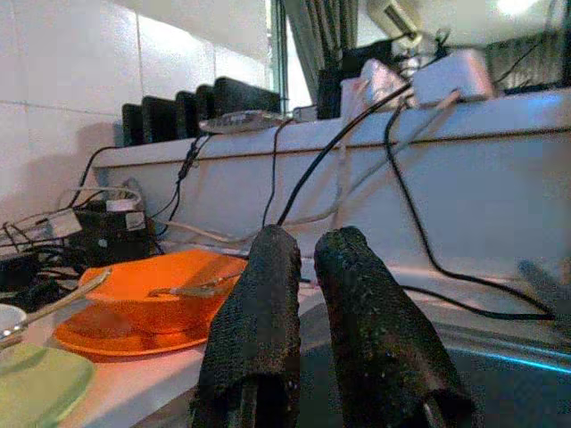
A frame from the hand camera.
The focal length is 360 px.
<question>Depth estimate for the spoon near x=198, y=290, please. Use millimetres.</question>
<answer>328</answer>
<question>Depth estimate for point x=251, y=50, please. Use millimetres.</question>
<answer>1186</answer>
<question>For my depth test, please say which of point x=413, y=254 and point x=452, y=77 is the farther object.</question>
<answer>point x=413, y=254</answer>
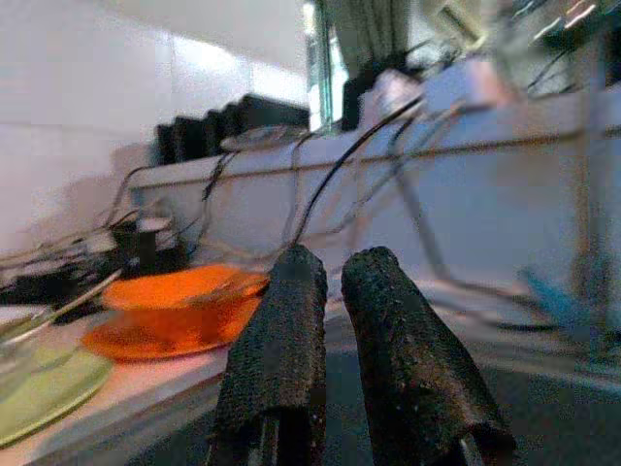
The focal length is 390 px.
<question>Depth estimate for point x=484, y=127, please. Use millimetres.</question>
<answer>391</answer>
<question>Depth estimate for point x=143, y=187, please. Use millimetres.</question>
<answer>884</answer>
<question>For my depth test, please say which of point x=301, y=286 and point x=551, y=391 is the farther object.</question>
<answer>point x=551, y=391</answer>
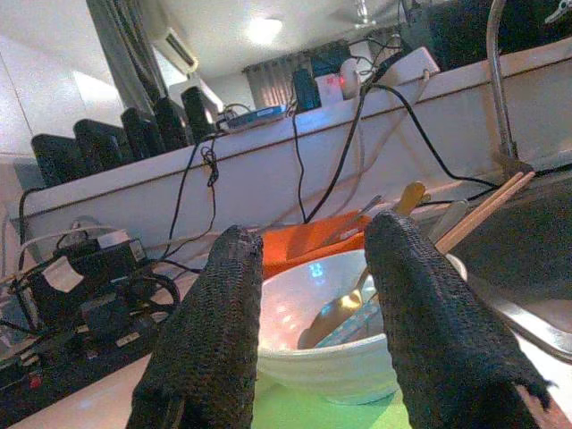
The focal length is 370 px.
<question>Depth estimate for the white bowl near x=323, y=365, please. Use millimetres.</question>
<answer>171</answer>
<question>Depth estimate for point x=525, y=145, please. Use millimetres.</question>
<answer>660</answer>
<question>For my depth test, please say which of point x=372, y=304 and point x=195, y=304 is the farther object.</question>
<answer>point x=372, y=304</answer>
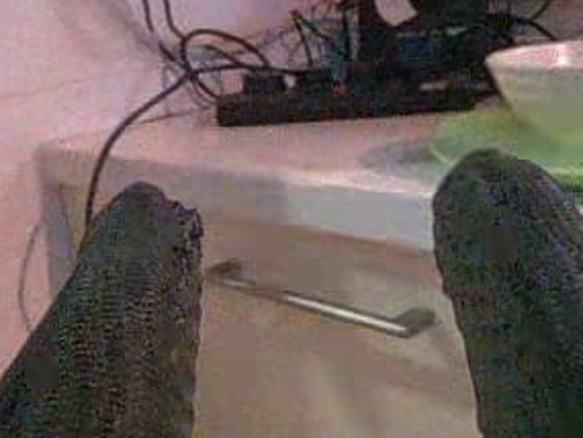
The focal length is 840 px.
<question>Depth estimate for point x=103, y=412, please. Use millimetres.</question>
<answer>66</answer>
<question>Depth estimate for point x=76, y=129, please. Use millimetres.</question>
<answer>824</answer>
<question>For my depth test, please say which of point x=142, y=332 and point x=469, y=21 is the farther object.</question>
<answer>point x=469, y=21</answer>
